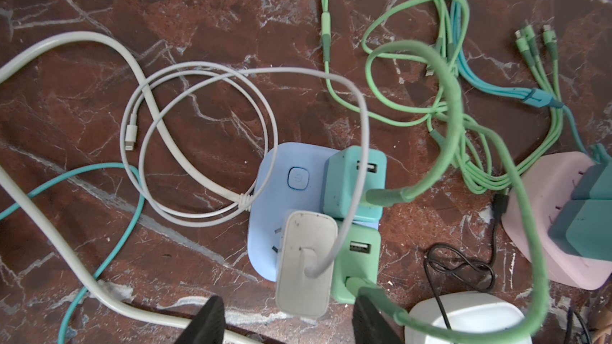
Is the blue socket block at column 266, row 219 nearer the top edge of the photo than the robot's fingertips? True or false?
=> True.
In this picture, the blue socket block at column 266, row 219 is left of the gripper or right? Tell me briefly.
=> Left, judging by the image.
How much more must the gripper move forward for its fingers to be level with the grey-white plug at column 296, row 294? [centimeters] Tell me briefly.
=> It's 1.7 cm.
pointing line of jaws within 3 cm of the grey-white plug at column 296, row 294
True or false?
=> True.
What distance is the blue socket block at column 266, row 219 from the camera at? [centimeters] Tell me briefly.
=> It's about 17.5 cm away.
